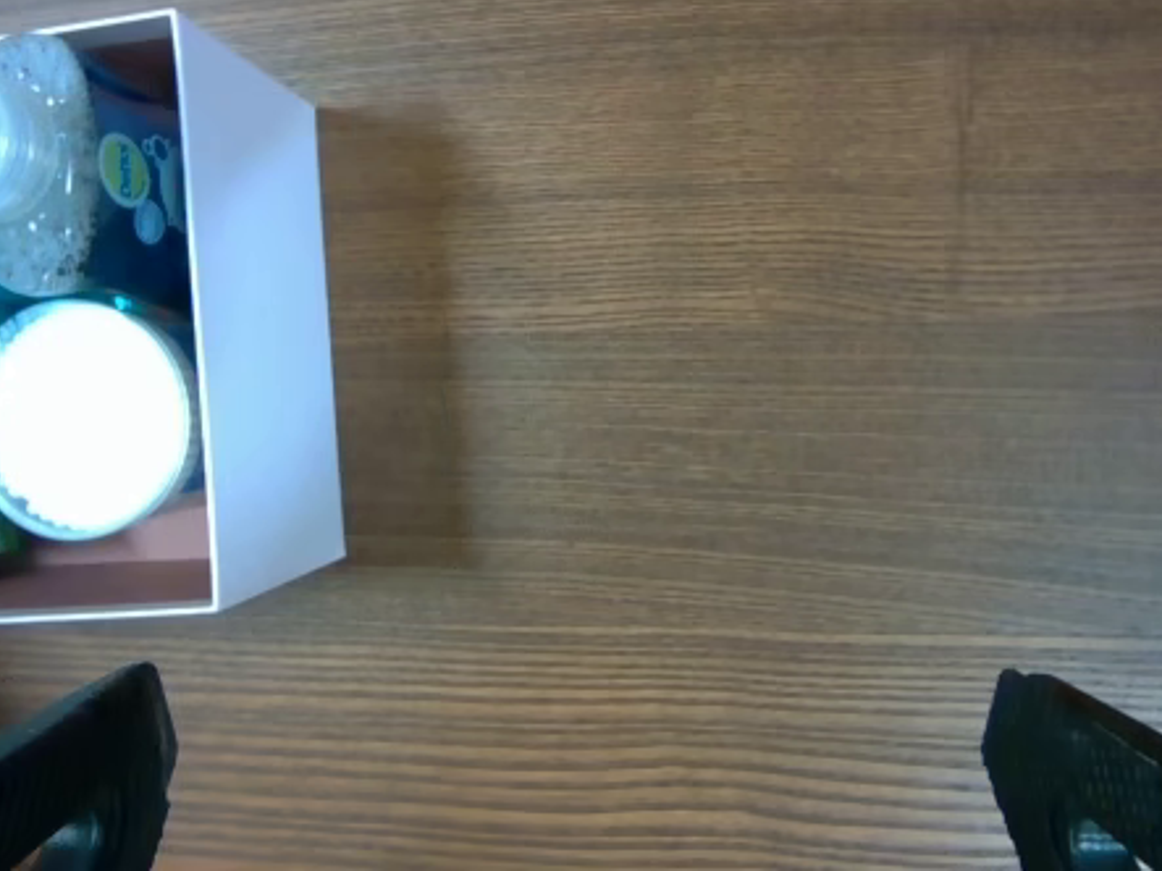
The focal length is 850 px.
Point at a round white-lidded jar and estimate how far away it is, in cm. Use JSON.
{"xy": [80, 386], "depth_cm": 28.3}
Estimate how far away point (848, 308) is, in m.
0.325
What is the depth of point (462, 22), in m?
0.347
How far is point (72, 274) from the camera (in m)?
0.268
